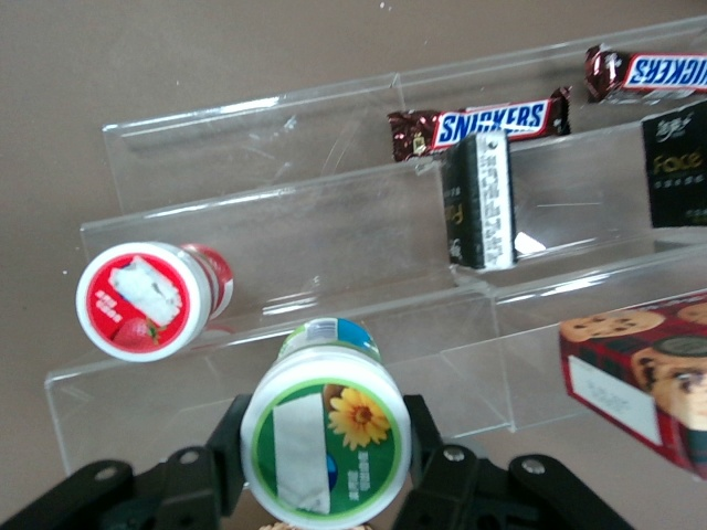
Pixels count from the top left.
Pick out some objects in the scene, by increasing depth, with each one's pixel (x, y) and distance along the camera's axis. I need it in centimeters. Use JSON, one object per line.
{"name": "red cookie box", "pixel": [643, 368], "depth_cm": 16.3}
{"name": "white red-lidded jar", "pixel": [145, 301], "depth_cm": 18.9}
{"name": "small black box", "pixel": [476, 172], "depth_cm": 22.8}
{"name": "small black box", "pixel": [675, 142], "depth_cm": 26.0}
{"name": "clear acrylic display rack", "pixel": [301, 193], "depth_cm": 28.8}
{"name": "snickers chocolate bar", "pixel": [414, 133], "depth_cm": 32.8}
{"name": "snickers chocolate bar", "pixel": [611, 75], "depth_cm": 32.9}

